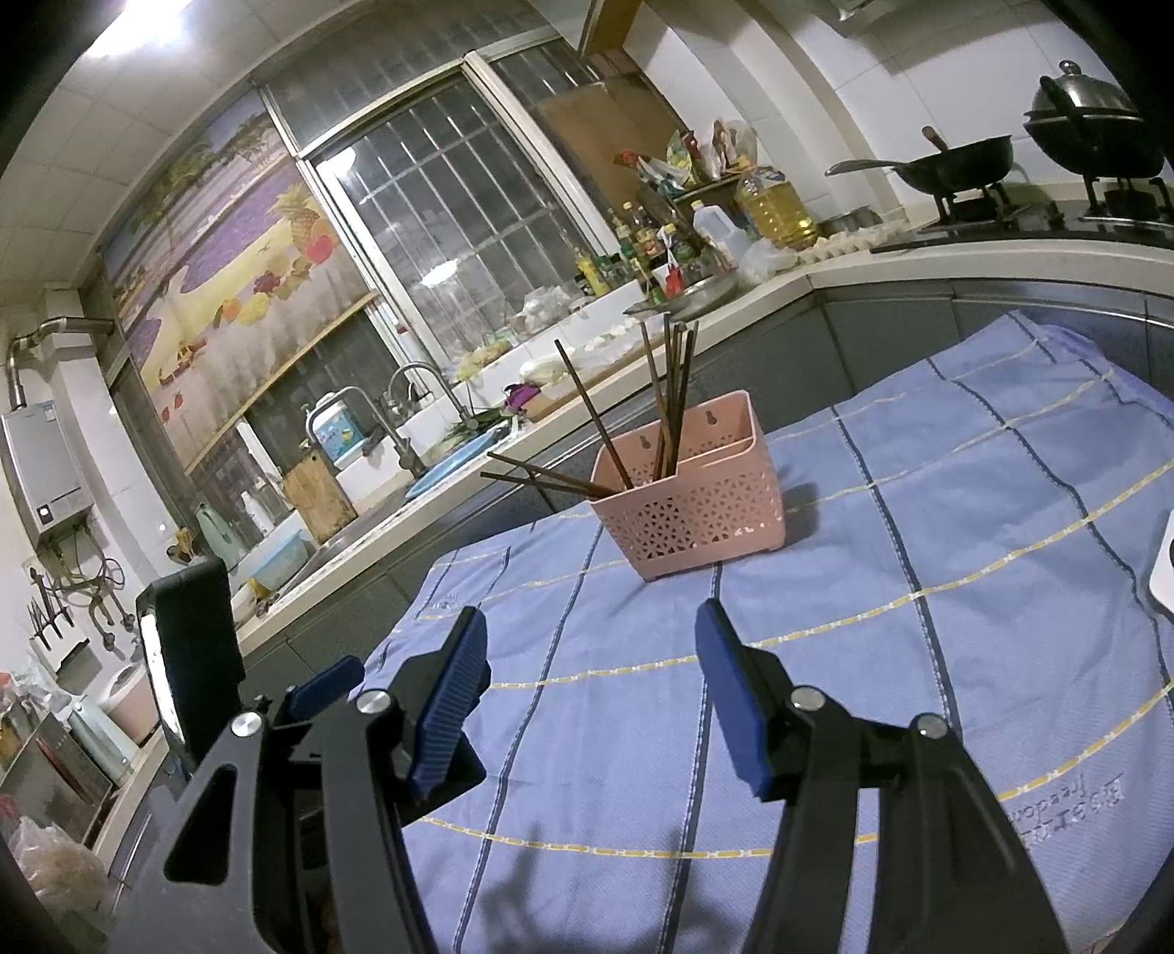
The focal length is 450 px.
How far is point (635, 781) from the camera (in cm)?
26.8
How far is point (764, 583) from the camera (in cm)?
35.7
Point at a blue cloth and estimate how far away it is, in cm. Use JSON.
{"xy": [976, 511], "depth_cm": 26.3}
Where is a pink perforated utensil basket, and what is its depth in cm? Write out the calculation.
Pixel: (719, 508)
Edges: (601, 522), (772, 464)
Size in pixels = sqrt((772 - 601)^2 + (522 - 464)^2) = 181 px
True size: about 16.3 cm
Distance = focal length * true size / size in pixels = 450 * 16.3 / 181 = 40.5 cm
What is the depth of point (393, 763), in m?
0.067
